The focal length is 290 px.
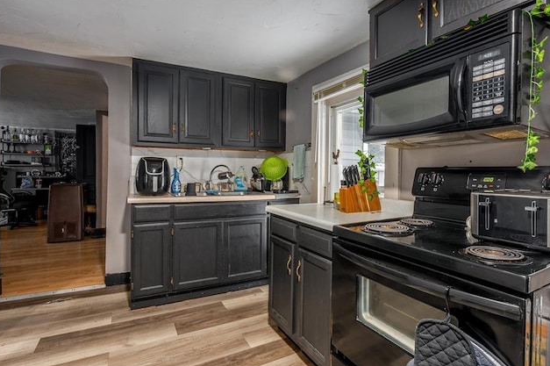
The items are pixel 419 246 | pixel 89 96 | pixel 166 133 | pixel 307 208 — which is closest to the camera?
pixel 419 246

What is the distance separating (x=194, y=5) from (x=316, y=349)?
87.3 inches

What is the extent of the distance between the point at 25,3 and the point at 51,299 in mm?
2392

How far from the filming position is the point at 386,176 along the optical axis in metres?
2.02

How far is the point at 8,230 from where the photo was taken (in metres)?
5.55

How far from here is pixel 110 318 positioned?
2.31 m

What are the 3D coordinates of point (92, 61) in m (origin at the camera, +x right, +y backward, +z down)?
(-1.82, -2.87, -1.21)

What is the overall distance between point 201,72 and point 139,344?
2515 millimetres

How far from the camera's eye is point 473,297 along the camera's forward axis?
851 mm

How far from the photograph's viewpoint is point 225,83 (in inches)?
125

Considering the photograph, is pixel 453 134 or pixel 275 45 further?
pixel 275 45

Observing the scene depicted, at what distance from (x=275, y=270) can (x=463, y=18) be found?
176cm

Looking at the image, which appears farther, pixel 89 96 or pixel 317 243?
pixel 89 96

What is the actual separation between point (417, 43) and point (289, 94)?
2.09 metres

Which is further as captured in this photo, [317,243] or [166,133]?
[166,133]

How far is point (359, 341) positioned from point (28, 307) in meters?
2.78

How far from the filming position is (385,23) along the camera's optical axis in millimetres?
1695

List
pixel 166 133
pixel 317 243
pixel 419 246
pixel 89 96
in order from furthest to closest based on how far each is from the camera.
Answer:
pixel 89 96 → pixel 166 133 → pixel 317 243 → pixel 419 246

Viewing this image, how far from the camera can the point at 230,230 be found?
9.14 ft

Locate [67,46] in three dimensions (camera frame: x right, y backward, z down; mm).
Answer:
(-1843, -2555, -1205)

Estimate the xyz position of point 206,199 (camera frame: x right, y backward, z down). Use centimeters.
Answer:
(-64, -269, 15)

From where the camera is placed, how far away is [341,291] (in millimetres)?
1407

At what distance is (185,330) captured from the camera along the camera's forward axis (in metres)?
2.13
